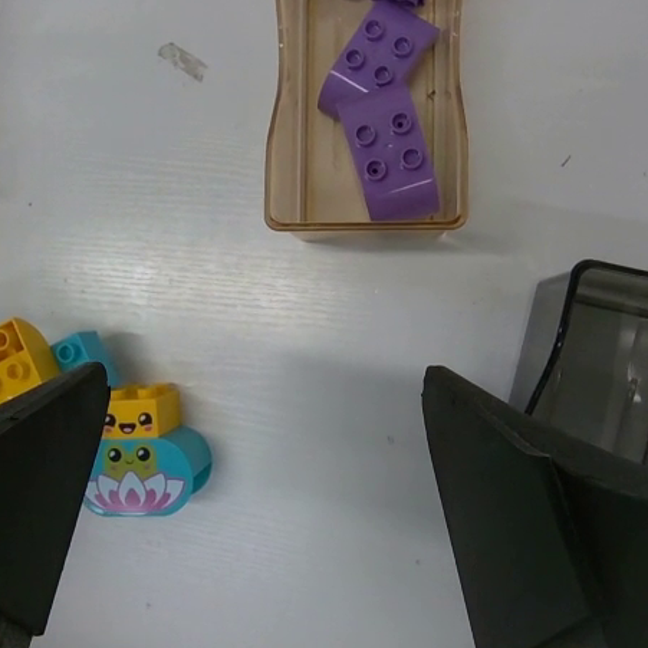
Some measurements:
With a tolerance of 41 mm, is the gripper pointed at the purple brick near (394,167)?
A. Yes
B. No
B
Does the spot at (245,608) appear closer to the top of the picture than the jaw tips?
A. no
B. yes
A
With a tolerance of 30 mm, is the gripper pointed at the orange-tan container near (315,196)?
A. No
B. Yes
A
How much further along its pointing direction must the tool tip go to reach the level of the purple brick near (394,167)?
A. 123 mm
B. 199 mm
A
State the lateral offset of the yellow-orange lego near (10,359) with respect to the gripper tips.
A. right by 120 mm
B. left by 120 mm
B
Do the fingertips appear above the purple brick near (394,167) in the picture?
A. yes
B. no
B
